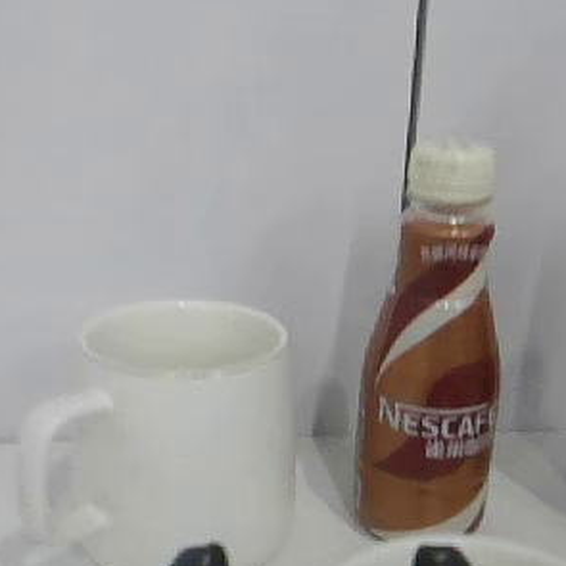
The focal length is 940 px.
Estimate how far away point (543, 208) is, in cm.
45.5
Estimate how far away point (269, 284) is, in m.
0.45
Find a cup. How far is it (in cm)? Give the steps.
Pixel: (185, 407)
Endpoints: (20, 442), (292, 442)
Span in pixels = 292 - 20 = 272 px
Actual span ≈ 10.5 cm
Distance = focal length * actual span / span in pixels = 940 * 10.5 / 272 = 36.3 cm
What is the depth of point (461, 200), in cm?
34.8
